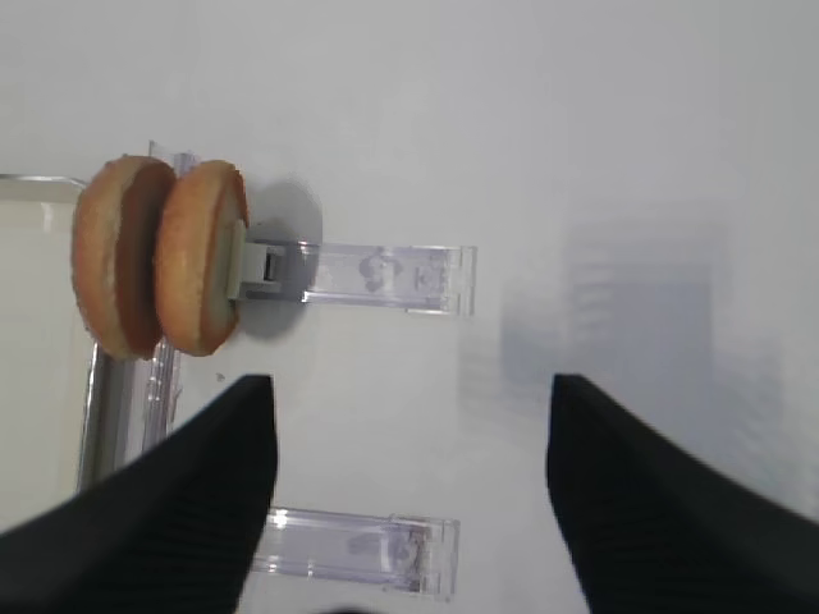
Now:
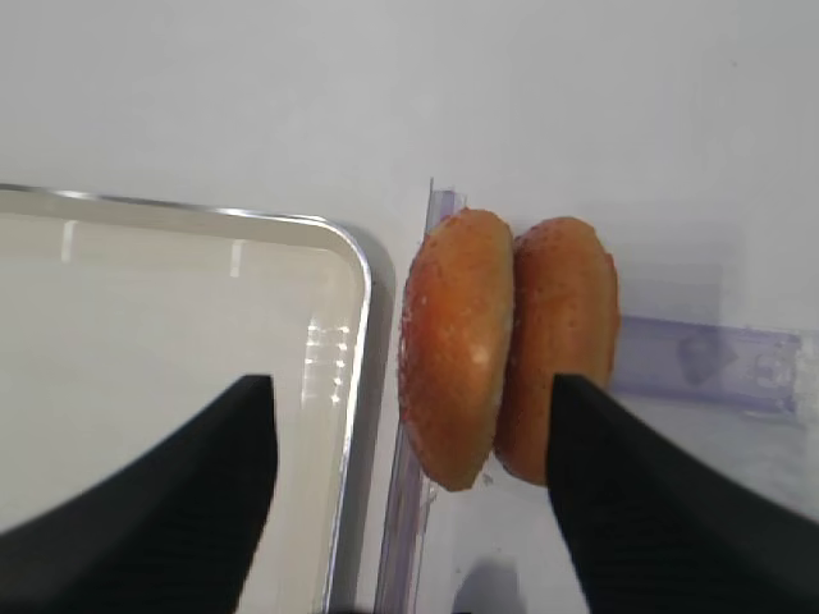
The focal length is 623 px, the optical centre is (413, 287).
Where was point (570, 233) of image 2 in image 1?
[201, 169]
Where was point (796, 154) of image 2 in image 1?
[443, 111]
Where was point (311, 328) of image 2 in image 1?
hidden
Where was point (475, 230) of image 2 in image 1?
[113, 166]
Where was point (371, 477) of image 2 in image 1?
[135, 381]
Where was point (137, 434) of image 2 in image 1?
out of view
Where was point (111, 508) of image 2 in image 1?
on the gripper
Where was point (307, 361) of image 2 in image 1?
hidden
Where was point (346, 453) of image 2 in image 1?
[98, 357]
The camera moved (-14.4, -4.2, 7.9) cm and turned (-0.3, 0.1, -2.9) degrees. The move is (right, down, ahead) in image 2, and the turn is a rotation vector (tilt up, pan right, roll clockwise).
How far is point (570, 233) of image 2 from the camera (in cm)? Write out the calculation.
Match in image 1: (201, 169)
Lens distortion: small
With the camera's turn undone = (201, 169) rotated by (0.3, -0.1, 2.9) degrees = (206, 155)
Shift in x = 206 − 570 = -364 px
Pixels from centre = 206 − 413 = -207 px
Depth = (focal length × move right − pixels from centre × move ahead) ÷ shift = (623 × (-14.4) − (-207) × 7.9) ÷ (-364) = (-8971.2 − (-1635.3)) ÷ (-364) = -7335.9 ÷ (-364) = 20.2 cm
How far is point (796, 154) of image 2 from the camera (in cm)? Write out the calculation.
Match in image 1: (443, 111)
Lens distortion: small
With the camera's turn undone = (443, 111) rotated by (0.3, -0.1, 2.9) degrees = (451, 109)
Shift in x = 451 − 796 = -345 px
Pixels from centre = 451 − 413 = 38 px
Depth = (focal length × move right − pixels from centre × move ahead) ÷ shift = (623 × (-14.4) − 38 × 7.9) ÷ (-345) = (-8971.2 − 300.2) ÷ (-345) = -9271.4 ÷ (-345) = 26.9 cm
